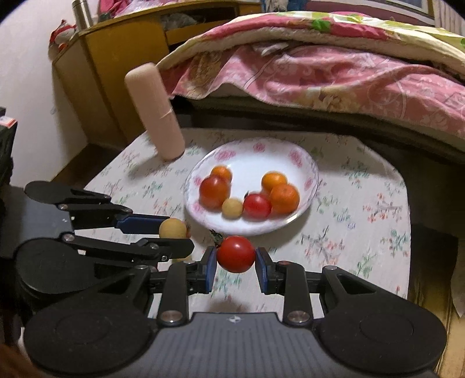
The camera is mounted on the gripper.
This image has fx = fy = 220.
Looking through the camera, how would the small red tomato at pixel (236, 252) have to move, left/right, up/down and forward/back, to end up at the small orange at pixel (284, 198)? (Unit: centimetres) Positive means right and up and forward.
[5.6, 3.5, 10.8]
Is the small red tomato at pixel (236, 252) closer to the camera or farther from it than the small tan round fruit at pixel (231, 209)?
closer
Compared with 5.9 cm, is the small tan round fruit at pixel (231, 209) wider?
No.
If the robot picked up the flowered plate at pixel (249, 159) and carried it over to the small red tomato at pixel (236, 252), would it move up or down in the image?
down
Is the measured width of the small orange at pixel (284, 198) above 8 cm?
No.
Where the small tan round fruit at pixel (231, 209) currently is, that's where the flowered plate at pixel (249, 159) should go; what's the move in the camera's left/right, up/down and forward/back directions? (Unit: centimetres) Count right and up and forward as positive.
[-2.7, -7.7, -7.5]
